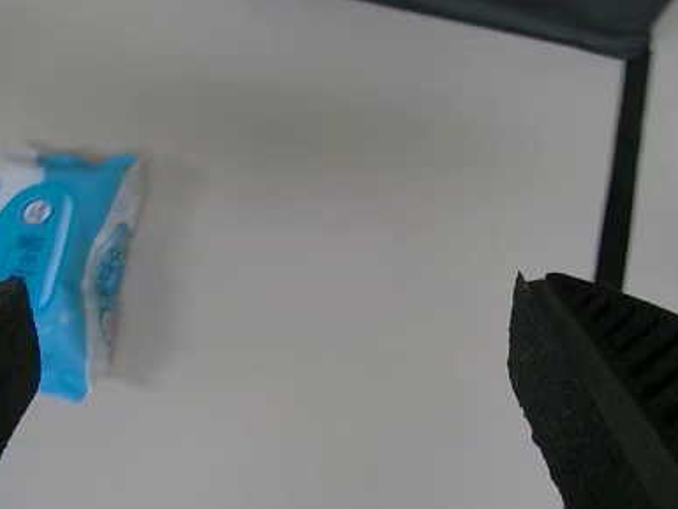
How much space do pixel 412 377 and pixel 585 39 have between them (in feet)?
0.859

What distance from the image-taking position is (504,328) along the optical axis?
1.378 ft

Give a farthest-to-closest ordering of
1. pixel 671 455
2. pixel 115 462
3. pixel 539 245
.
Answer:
1. pixel 539 245
2. pixel 115 462
3. pixel 671 455

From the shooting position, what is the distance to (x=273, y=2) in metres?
0.485

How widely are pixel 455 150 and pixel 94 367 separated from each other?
0.260 meters

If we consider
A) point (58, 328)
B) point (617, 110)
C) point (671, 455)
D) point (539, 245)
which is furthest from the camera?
point (617, 110)

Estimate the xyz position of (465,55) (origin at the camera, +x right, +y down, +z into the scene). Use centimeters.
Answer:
(8.7, -13.7, 47.8)

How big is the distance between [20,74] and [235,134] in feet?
0.504

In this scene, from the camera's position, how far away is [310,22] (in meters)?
0.481

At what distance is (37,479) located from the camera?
1.254 feet

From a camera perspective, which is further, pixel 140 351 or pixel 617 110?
pixel 617 110

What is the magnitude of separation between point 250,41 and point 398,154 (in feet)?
0.428

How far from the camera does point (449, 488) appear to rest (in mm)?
391

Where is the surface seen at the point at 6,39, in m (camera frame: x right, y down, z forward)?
(-0.230, -0.148, 0.468)

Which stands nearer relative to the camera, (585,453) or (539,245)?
(585,453)

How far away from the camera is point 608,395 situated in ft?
0.275

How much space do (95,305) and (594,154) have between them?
32.7cm

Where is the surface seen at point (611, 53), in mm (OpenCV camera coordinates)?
(188, -139, 478)

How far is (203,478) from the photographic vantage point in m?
0.387

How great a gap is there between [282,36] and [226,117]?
73 mm

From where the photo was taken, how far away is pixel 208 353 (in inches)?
16.07

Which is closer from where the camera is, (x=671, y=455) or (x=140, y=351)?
(x=671, y=455)

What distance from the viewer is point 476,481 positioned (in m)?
0.393
